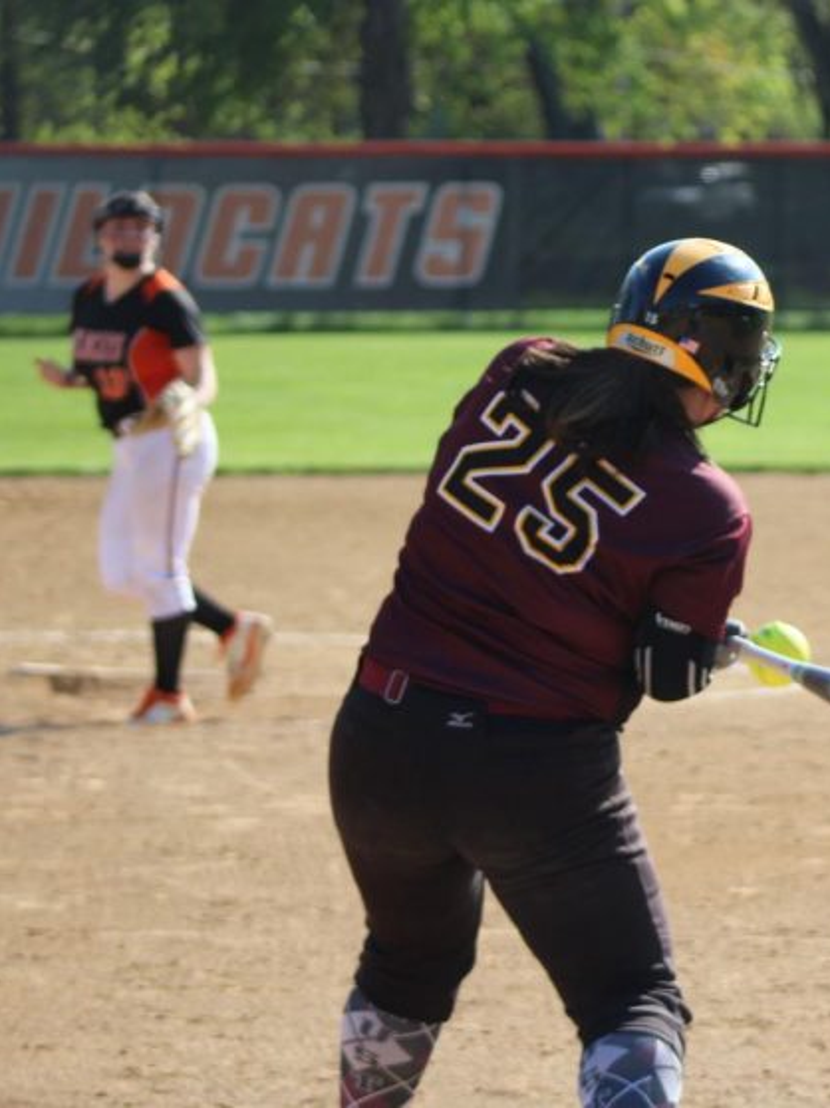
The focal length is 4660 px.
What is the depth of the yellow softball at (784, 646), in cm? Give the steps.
Edges: (779, 620), (779, 687)
True span ≈ 13.6 cm
Apparent span = 687 − 620 = 67 px
Distance = focal length × true span ÷ apparent span = 4660 × 13.6 ÷ 67 = 945.9 cm
